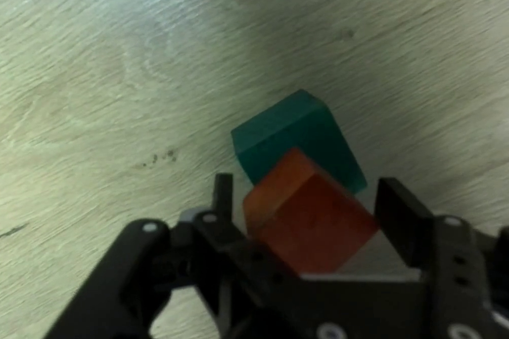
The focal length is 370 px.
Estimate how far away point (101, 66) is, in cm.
21.6
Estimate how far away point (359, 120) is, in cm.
23.4
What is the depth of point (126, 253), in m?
0.101
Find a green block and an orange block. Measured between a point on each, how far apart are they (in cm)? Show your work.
Green block: pixel (295, 124), depth ≈ 17.4 cm
Orange block: pixel (307, 219), depth ≈ 15.4 cm
Offset in the image plane ≈ 4.2 cm
Depth offset = 17.4 − 15.4 = 2.0 cm
Straight-line distance = √(offset in the image plane² + depth offset²) = √(4.2² + 2.0²) = 4.7 cm
